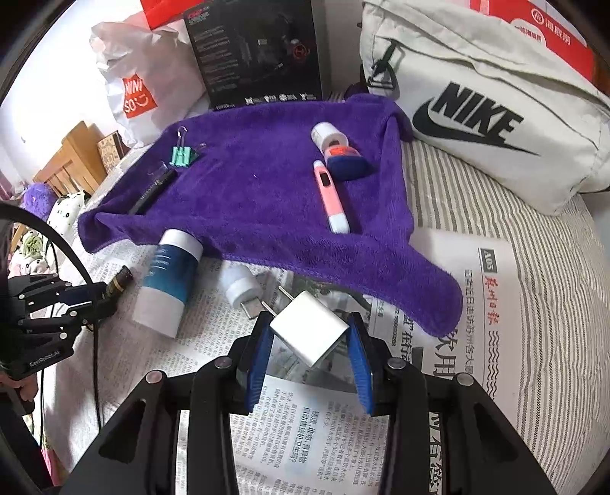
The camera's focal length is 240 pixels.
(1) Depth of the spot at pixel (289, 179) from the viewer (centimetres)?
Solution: 21.2
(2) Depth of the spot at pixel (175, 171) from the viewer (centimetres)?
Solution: 24.5
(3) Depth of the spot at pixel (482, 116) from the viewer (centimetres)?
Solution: 14.8
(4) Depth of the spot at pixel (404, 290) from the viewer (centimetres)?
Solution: 12.6
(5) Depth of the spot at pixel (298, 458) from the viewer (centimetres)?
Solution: 9.6
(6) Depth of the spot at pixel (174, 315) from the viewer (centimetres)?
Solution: 13.6
